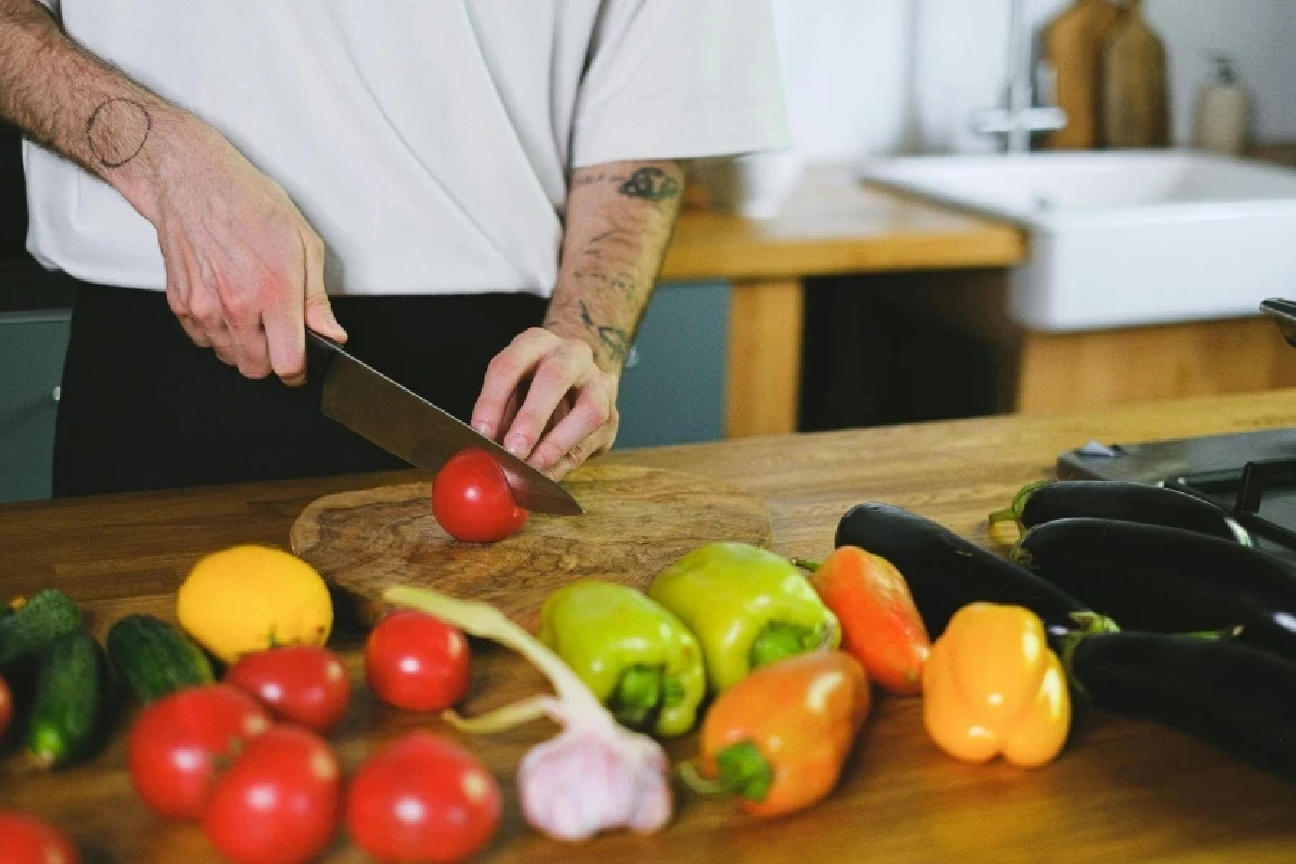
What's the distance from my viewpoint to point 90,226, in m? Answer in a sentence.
Point 90,226 is at a depth of 1.454 meters.

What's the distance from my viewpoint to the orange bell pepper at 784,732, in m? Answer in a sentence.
The orange bell pepper at 784,732 is at a depth of 0.979 meters.

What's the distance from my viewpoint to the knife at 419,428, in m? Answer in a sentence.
The knife at 419,428 is at a depth of 1.328 meters.

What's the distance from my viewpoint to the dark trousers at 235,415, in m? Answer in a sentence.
The dark trousers at 235,415 is at a depth of 1.523 meters.

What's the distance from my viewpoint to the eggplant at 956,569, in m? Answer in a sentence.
The eggplant at 956,569 is at a depth of 1.127 meters.

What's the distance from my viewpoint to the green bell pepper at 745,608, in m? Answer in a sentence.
The green bell pepper at 745,608 is at a depth of 1.062 meters.

